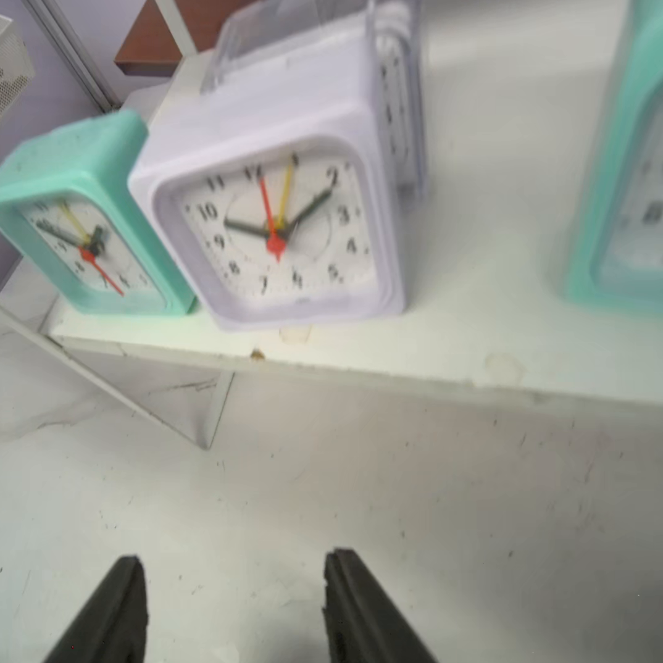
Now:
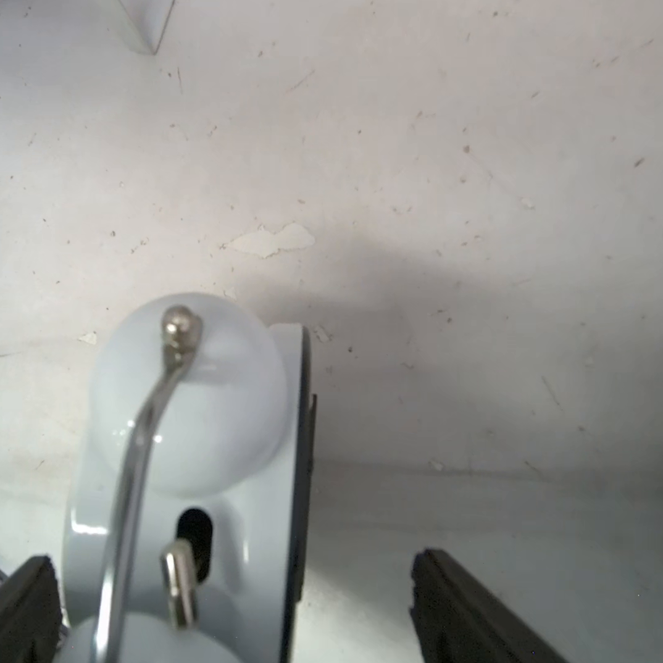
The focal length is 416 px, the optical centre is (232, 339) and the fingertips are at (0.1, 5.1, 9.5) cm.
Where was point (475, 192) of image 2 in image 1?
[413, 567]
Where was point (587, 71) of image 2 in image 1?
[467, 487]
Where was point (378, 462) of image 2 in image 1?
out of view
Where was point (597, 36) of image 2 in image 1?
[468, 464]
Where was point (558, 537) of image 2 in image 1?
out of view
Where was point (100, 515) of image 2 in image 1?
out of view
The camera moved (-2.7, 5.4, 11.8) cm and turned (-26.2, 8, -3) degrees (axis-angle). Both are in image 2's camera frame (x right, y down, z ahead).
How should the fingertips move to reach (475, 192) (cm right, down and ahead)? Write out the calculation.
Same point in image 1: (413, 567)
Lens distortion: small, but non-square pixels can throw off triangulation
Depth ≈ 14.9 cm
Right of the camera ≈ 8.7 cm
Down from the camera ≈ -4.9 cm
From the fingertips = (right, down, depth) - fingertips = (8.7, -4.9, 14.9) - (0.1, 5.1, 9.5) = (8.6, -10.0, 5.4) cm
Would closing now pinch that exact spot? no
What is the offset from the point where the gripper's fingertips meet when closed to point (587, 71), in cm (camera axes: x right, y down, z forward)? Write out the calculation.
Same point in image 1: (467, 487)
Lens distortion: small, but non-square pixels can throw off triangulation
Depth ≈ 14.3 cm
Right of the camera ≈ 12.3 cm
Down from the camera ≈ -8.6 cm
From the fingertips = (right, down, depth) - fingertips = (12.3, -8.6, 14.3) - (0.1, 5.1, 9.5) = (12.2, -13.7, 4.8) cm
Would closing now pinch that exact spot? no
